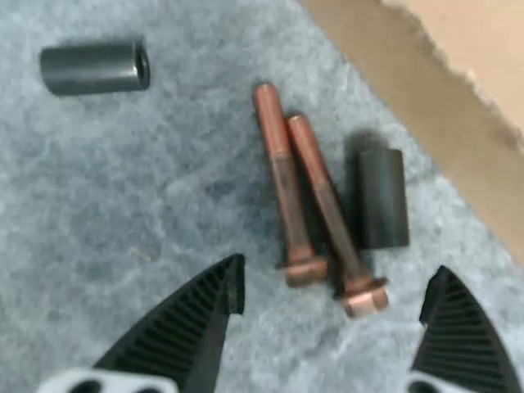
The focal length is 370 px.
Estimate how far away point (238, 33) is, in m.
0.157
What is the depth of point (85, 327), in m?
0.138
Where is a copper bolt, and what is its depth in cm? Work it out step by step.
Location: (306, 268)
Opposite edges: (274, 86), (309, 283)
Apparent size = √((309 - 274)² + (283 - 86)²) = 200 px
Physical size ≈ 7.7 cm
Distance from the camera = focal length · physical size / apparent size = 370 · 7.7 / 200 = 14.2 cm
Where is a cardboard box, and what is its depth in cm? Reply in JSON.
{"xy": [444, 118], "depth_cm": 12.9}
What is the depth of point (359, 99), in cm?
15.5
